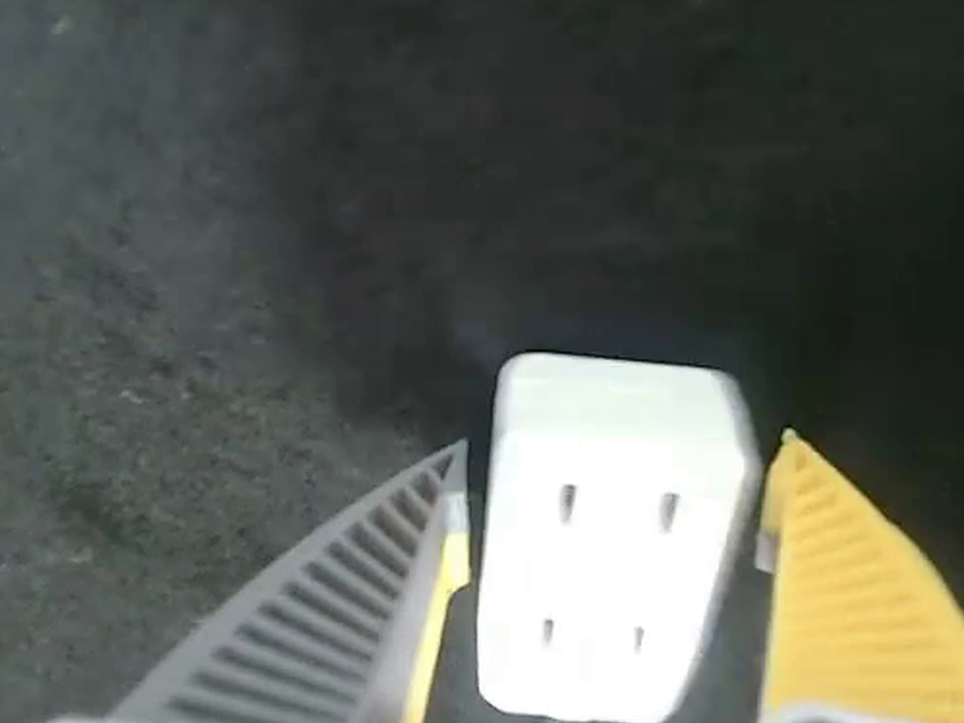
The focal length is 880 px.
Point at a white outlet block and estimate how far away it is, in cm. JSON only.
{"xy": [623, 474], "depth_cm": 10.0}
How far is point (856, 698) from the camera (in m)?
0.08
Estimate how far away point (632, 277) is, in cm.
11.7
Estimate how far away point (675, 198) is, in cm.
11.2
